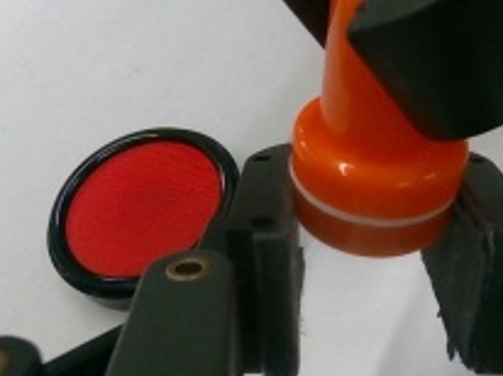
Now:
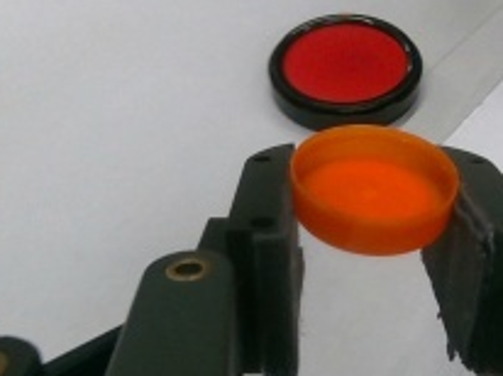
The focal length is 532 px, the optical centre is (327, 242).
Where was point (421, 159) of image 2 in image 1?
moved
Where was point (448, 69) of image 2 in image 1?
hidden
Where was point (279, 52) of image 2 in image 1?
[59, 210]
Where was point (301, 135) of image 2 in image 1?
[104, 319]
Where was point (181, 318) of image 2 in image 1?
on the gripper
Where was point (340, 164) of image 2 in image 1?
moved
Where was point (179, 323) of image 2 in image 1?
on the gripper
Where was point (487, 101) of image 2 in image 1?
hidden
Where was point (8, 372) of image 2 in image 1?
on the gripper
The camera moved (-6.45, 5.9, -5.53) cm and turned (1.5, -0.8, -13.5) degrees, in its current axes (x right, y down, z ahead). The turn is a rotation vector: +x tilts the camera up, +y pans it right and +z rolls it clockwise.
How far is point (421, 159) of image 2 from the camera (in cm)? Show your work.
Match in image 1: it moved, so can't triangulate
Depth ≈ 8.4 cm
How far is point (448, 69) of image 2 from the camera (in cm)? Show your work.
Match in image 1: hidden, so can't triangulate
Depth ≈ 25.2 cm
